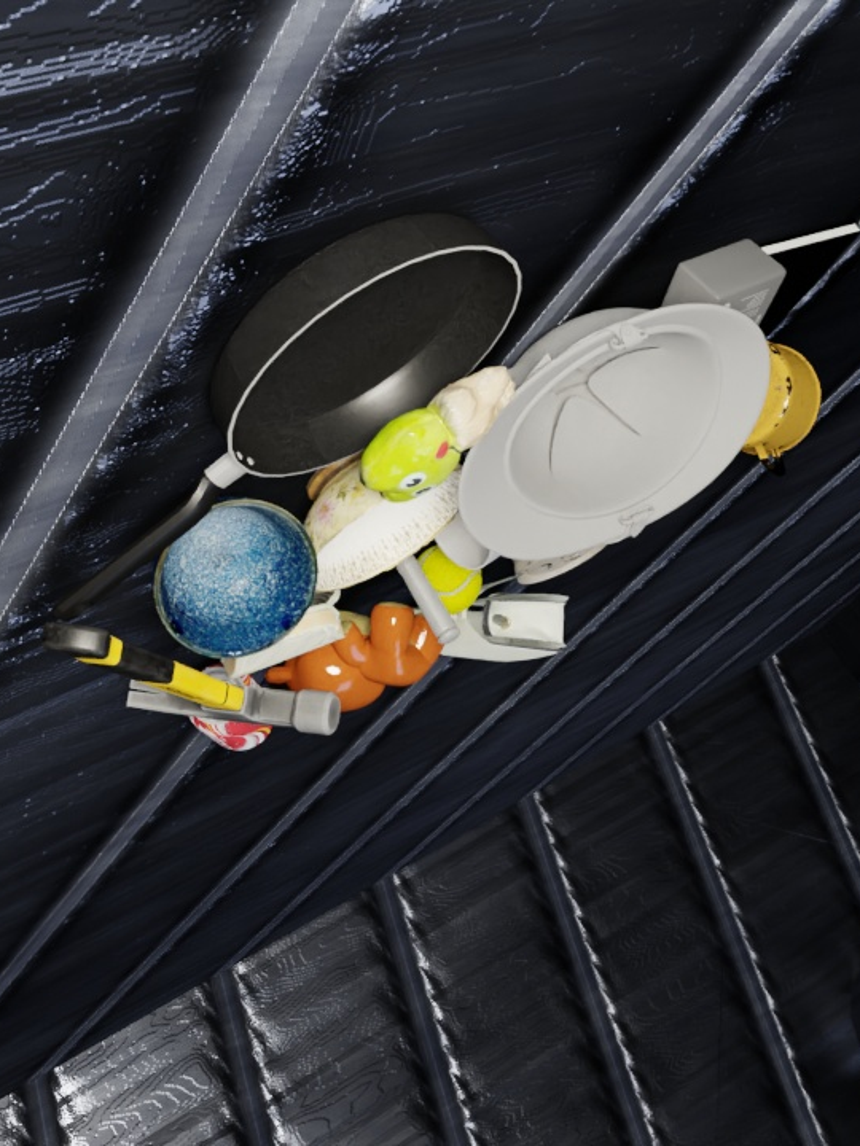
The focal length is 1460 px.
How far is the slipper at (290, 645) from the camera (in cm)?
116.1
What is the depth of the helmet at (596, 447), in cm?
109.1
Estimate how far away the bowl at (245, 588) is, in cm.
100.4
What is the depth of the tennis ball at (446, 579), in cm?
134.7
